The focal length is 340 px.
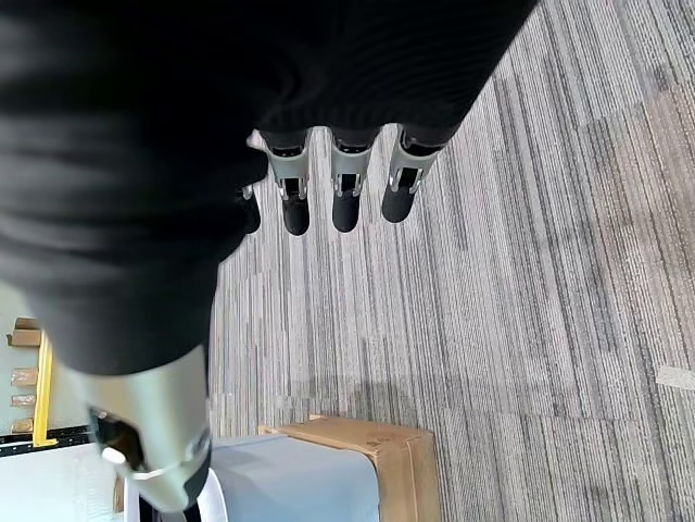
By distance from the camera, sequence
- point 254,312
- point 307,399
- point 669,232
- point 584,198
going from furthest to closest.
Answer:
point 254,312
point 307,399
point 584,198
point 669,232

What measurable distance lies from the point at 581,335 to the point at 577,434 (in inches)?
5.39

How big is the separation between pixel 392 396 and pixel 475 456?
177 millimetres

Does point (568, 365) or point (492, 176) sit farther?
point (492, 176)

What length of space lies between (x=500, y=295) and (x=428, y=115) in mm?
546

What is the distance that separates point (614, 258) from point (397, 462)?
43.3cm

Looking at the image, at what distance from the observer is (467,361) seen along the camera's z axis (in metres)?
0.59

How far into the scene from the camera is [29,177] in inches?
1.92

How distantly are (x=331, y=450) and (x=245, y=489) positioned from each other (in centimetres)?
19.0

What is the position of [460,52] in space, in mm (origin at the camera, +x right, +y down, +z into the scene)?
(25, -43, 66)

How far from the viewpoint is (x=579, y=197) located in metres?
0.50

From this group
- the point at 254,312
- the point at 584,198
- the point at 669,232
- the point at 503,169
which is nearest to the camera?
the point at 669,232

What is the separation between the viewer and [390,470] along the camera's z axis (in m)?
0.53

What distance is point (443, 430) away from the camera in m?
0.61

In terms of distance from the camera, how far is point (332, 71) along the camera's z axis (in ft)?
0.21

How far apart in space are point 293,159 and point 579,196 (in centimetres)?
52.7

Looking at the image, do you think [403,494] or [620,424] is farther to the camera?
[403,494]

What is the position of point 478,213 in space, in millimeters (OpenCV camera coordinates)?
(257, -111, 600)

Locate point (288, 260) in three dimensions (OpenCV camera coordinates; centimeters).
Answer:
(-12.1, -4.9, 97.0)

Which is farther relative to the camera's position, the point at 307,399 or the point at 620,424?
the point at 307,399

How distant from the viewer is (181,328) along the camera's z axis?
0.215 ft

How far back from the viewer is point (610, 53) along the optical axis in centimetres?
49.2

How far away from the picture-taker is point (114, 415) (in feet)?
0.22
